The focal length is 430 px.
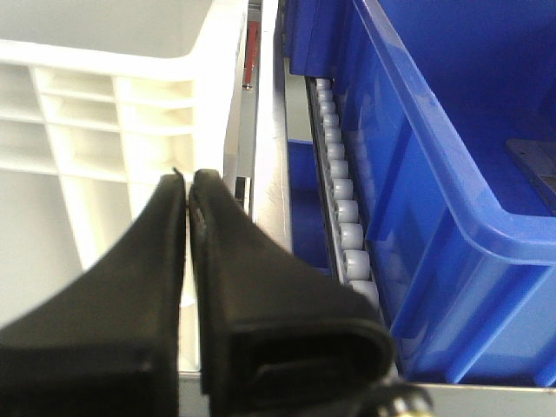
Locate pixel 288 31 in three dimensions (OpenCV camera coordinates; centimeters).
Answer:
(1.5, -23.6, 62.2)

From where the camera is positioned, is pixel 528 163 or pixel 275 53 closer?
pixel 528 163

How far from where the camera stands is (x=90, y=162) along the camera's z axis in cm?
19.6

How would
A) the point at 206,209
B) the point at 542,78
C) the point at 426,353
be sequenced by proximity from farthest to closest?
the point at 542,78 → the point at 426,353 → the point at 206,209

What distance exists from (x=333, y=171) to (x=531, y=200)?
8.29 inches

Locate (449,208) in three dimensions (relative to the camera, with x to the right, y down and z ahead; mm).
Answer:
(84, 7, 211)

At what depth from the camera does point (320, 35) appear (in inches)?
23.36

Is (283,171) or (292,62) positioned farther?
(292,62)

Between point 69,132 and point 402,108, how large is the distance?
20.5cm

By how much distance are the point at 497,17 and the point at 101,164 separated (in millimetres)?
552

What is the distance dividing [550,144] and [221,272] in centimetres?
58.9

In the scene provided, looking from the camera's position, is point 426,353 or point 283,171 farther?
point 283,171

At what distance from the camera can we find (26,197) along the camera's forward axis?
21.3 cm

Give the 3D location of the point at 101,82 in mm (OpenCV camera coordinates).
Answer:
(-70, -45, 171)

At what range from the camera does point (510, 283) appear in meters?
0.212

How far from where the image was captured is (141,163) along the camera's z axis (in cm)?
19.9

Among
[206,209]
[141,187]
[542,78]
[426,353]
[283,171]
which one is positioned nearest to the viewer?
[206,209]

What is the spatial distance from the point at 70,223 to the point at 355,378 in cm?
19.8

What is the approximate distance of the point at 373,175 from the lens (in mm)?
396

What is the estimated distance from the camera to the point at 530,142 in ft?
1.770

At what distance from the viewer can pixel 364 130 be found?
0.447 m

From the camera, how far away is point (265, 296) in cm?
6.2

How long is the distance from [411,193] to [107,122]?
0.195 meters
